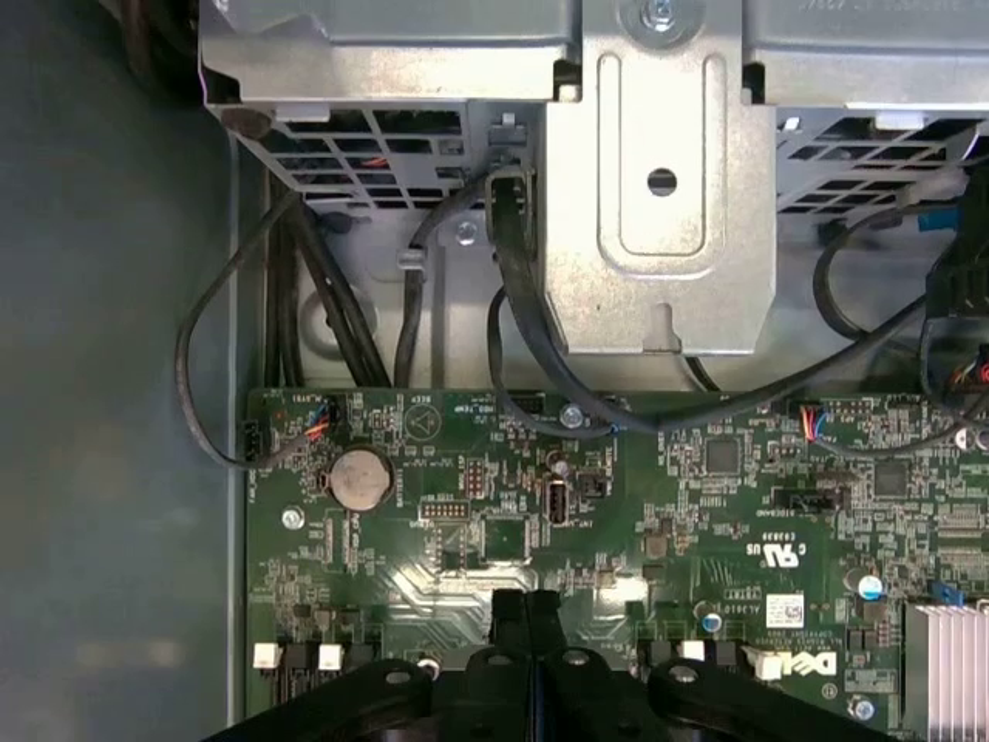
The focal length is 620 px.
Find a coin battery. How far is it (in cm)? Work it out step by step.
Position in the image: (360, 478)
Edges: (337, 501), (384, 454)
Apparent span = √((384 - 337)² + (501 - 454)²) = 66 px
Physical span ≈ 2.2 cm
Distance = focal length × physical span / apparent span = 620 × 2.2 / 66 = 20.7 cm
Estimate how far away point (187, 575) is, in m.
0.176
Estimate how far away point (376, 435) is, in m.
0.209
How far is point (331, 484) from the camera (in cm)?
20.4
